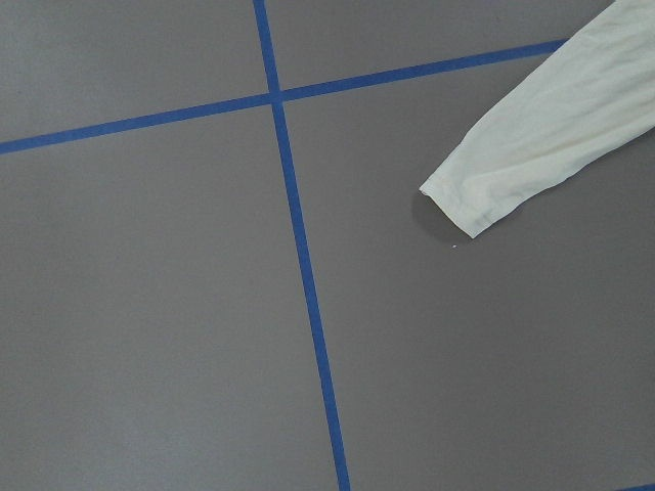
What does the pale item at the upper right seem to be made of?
It seems to be made of thin, soft fabric.
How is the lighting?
The lighting is dim but fairly even, with a soft shadow near the middle right.
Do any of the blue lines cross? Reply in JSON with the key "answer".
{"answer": "yes"}
Checking: how far is pixel column 168, row 383 from my camera right now? Use millimetres. Digits only.
425
how far away is the blue tape lines near column 298, row 235 from the camera in this shot
Use millimetres. Digits only.
423
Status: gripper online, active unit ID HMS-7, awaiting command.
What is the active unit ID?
The unit ID is HMS-7.
What's the depth of pixel column 602, row 268 in this frame? Use millimetres. Digits only.
417
